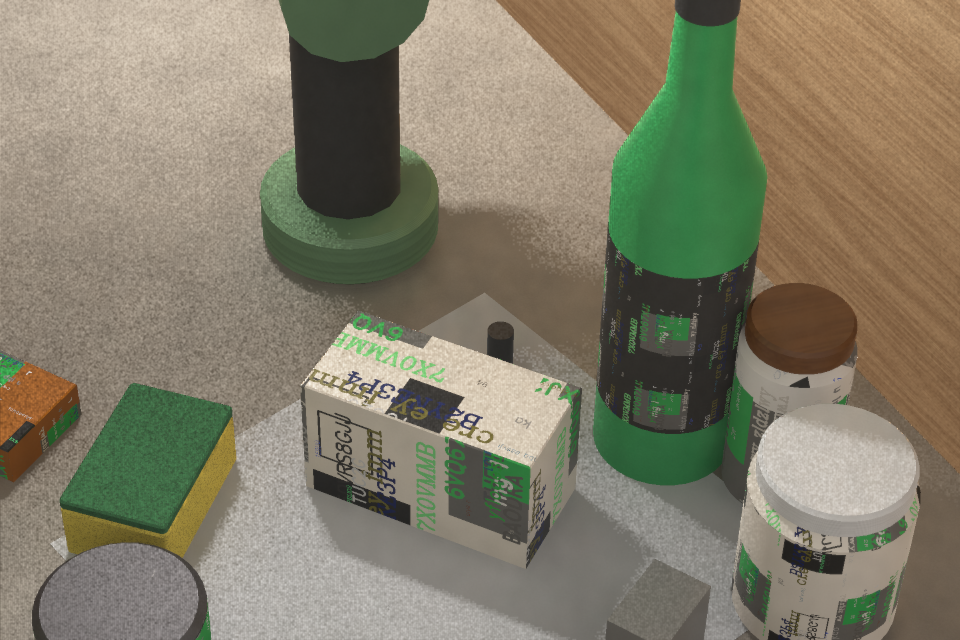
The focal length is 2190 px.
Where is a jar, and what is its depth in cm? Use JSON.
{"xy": [786, 366], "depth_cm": 108.0}
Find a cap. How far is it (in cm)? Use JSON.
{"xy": [500, 341], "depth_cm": 121.7}
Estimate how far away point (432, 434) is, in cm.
109.2
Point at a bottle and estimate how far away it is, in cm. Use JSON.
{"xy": [679, 261], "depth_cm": 106.3}
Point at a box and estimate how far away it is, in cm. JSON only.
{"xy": [441, 437], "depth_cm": 109.1}
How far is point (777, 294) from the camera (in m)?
1.105
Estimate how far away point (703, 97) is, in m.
1.021
